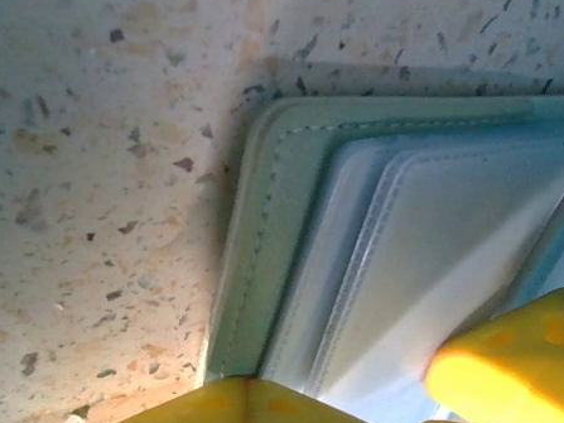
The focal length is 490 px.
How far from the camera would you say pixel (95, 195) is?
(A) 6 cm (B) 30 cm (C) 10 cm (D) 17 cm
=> A
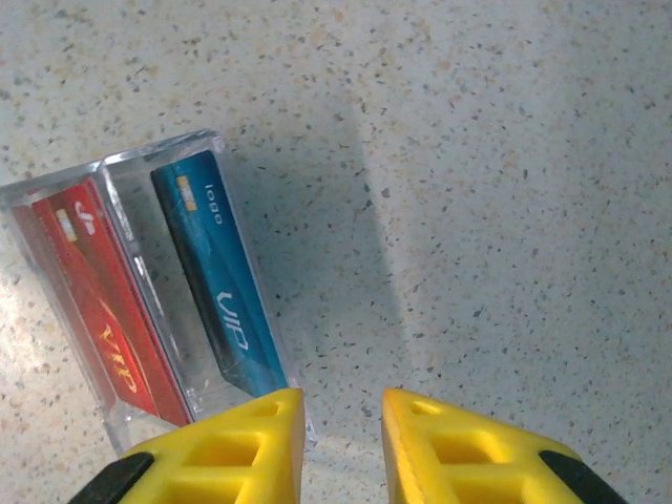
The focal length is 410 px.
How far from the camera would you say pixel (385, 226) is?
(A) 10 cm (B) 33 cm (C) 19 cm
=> C
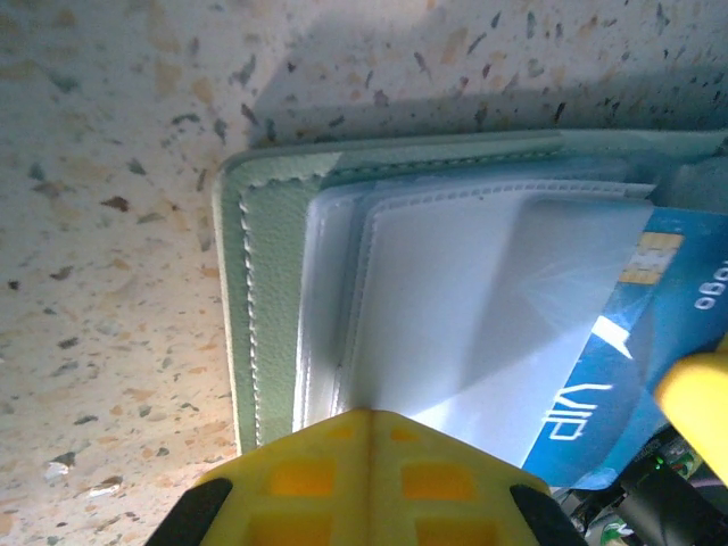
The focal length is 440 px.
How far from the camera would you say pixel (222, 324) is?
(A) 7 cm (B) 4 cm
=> A
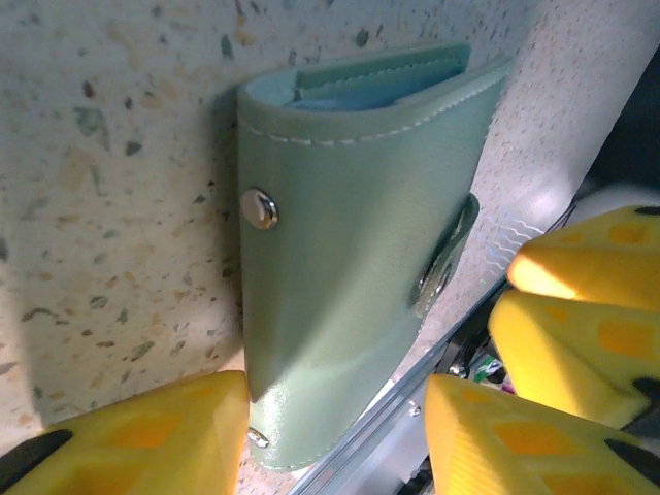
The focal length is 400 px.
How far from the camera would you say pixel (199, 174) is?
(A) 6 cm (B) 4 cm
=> A
